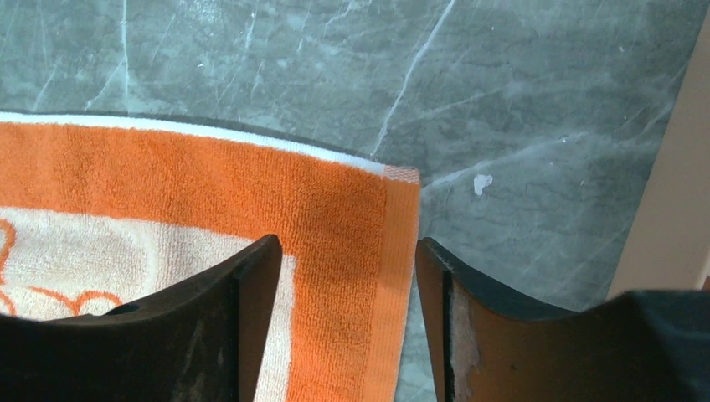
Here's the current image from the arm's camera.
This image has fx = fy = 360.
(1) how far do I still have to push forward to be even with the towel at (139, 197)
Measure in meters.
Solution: 0.036 meters
